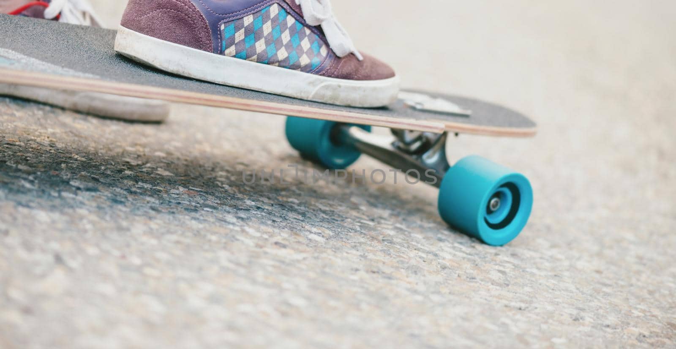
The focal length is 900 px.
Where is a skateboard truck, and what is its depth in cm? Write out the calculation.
Location: (425, 153)
Edges: (287, 118), (529, 214)
Span in the image = √((529 − 287)² + (214 − 118)²) = 260 px
Real span ≈ 23.5 cm
Depth = focal length × real span ÷ span in the image = 900 × 23.5 ÷ 260 = 81.3 cm
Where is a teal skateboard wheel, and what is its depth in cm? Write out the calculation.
Location: (485, 200)
Edges: (442, 180), (527, 220)
Span in the image = √((527 − 442)² + (220 − 180)²) = 94 px
Real span ≈ 8.3 cm
Depth = focal length × real span ÷ span in the image = 900 × 8.3 ÷ 94 = 79.5 cm
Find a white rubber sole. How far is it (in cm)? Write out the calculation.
Location: (253, 73)
Edges: (115, 44), (395, 99)
Span in the image = √((395 − 115)² + (99 − 44)²) = 285 px
Real span ≈ 22.1 cm
Depth = focal length × real span ÷ span in the image = 900 × 22.1 ÷ 285 = 69.8 cm
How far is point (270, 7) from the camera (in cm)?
69.7
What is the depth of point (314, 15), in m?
0.714
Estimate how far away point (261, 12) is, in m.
0.692
